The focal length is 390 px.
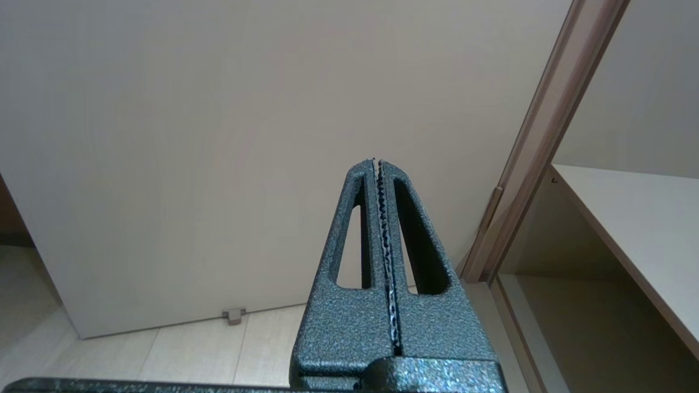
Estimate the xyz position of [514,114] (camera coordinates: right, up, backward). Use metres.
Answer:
(0.308, 0.153, -0.722)

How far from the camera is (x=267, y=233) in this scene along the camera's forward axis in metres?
0.753

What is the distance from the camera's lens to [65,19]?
455mm

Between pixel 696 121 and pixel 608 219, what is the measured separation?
0.288 m

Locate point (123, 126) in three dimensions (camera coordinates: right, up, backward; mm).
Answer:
(-337, 104, -561)

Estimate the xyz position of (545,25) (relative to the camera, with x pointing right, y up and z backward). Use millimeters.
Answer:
(318, 278, -626)

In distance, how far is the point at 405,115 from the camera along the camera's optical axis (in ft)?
2.204

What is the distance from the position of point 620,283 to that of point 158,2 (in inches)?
46.22

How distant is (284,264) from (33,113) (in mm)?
497

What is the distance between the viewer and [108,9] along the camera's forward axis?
463mm

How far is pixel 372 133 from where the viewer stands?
0.678m

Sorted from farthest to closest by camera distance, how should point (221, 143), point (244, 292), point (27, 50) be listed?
point (244, 292) > point (221, 143) > point (27, 50)

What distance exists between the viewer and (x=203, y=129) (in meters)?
0.598

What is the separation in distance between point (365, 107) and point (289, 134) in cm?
13.5

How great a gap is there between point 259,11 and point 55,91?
0.296 meters

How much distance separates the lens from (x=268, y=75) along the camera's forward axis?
1.887ft

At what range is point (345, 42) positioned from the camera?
0.572 metres

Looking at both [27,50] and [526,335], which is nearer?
[27,50]

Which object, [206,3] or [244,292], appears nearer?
[206,3]

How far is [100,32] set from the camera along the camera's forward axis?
476 millimetres

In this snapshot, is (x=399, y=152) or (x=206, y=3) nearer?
(x=206, y=3)

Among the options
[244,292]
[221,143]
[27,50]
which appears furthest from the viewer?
[244,292]

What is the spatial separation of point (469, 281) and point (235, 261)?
60.7 centimetres
